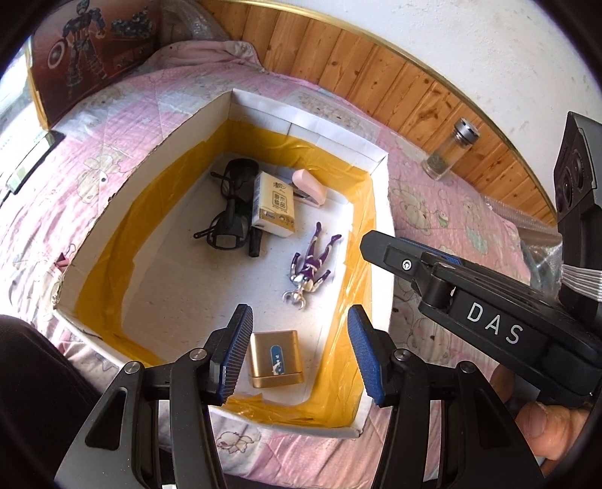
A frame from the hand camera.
From where the picture was taken, the spot at pixel <210, 188> is about 30.2cm away.
As the crow flies, the spot at pixel <316, 214> to the spot at pixel <432, 71> is 52.7cm.
From the camera's viewpoint, the farther of the spot at pixel <410, 368> and the spot at pixel <306, 326> is the spot at pixel <306, 326>.
The range from the camera to the spot at pixel <432, 71> is 39.3cm.
Looking at the spot at pixel <357, 359> and the spot at pixel <316, 214>, the one further back is the spot at pixel <316, 214>.
Along the camera's viewing axis, the spot at pixel <330, 161> is 30.2cm out.
The vector from the spot at pixel <210, 188> to the spot at pixel <357, 359> has a length of 28.8cm.
